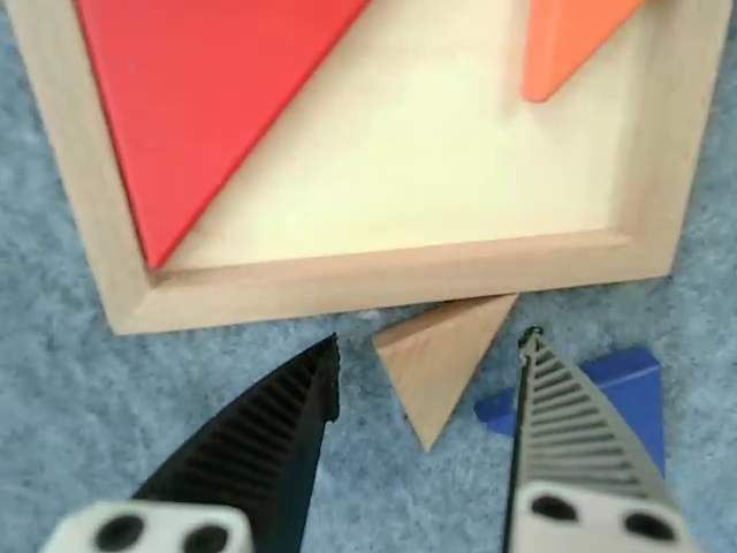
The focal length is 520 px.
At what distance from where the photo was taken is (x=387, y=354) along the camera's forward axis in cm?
11.6

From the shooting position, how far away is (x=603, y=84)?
0.10m

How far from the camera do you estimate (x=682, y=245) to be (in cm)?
12.5

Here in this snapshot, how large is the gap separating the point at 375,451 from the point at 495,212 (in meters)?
0.07

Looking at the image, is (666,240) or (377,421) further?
(377,421)

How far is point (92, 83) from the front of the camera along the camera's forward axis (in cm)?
8.4

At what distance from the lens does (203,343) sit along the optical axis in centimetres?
11.8

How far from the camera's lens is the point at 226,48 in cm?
8.4

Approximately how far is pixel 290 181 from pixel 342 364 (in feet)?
0.15

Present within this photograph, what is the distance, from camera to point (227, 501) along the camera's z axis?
80 mm

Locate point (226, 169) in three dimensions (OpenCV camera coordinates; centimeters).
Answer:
(-2.5, -1.9, 9.3)

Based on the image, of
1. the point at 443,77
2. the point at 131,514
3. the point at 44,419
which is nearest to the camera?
the point at 131,514

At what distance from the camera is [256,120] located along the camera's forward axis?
0.09 m

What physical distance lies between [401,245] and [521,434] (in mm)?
44

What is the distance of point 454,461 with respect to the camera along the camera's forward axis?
0.14 metres

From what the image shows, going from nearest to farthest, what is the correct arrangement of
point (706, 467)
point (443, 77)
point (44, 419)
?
point (443, 77) < point (44, 419) < point (706, 467)

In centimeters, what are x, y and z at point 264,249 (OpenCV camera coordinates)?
(-2.2, -0.6, 10.7)

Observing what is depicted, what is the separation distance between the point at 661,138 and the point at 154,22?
0.10 metres

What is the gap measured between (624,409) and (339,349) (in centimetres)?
7.5

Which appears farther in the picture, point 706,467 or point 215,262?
point 706,467

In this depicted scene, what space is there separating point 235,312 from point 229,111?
0.131ft

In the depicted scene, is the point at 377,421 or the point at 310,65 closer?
the point at 310,65

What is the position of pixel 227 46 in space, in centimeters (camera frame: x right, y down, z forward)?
(-2.3, -3.7, 8.4)
